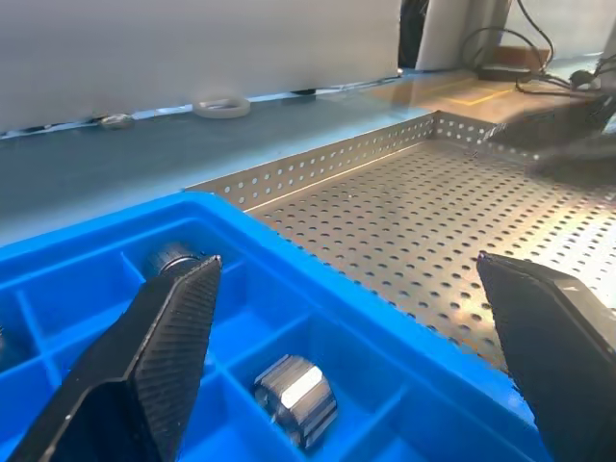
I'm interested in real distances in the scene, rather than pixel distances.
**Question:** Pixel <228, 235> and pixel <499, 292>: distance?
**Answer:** Approximately 17.2 centimetres.

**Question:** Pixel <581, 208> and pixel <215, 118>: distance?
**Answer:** Approximately 50.4 centimetres.

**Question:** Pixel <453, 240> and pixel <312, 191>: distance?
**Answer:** Approximately 15.0 centimetres.

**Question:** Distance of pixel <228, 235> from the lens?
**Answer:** Approximately 23.4 centimetres.

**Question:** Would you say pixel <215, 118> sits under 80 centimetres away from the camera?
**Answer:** Yes

